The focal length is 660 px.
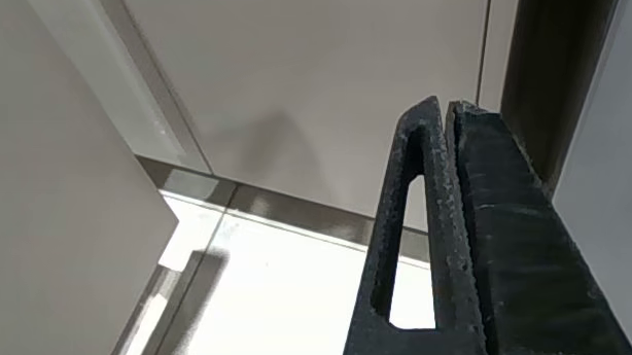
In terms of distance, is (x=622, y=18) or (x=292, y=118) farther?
(x=292, y=118)

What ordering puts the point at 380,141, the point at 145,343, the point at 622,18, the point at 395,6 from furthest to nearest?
the point at 145,343 > the point at 380,141 > the point at 395,6 > the point at 622,18

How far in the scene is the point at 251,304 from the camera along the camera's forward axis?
85.9cm

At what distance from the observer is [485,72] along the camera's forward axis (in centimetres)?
48.7

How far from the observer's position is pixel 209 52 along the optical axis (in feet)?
1.970

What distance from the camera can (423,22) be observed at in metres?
0.466

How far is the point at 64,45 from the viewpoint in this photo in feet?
2.255

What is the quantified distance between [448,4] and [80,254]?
1.413ft

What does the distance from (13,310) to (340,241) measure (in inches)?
15.66

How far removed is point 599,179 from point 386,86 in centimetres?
20.1

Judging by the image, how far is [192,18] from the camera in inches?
22.24

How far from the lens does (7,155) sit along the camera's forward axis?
540mm

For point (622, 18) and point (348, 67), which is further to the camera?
point (348, 67)

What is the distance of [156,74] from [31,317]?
24.8 cm

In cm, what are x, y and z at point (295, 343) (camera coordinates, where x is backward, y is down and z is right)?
(-82.9, 20.2, -2.3)

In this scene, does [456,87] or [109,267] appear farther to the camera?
[109,267]

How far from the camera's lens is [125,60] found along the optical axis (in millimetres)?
669

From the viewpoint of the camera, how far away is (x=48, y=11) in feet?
2.106

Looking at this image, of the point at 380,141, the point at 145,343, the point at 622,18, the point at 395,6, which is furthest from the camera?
the point at 145,343

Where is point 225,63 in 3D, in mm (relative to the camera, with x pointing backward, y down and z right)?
(-607, -103, -80)

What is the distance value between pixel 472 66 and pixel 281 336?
0.474 m

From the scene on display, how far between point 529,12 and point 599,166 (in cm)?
11.3

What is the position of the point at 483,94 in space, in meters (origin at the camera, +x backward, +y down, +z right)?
(-0.511, -0.066, 0.132)
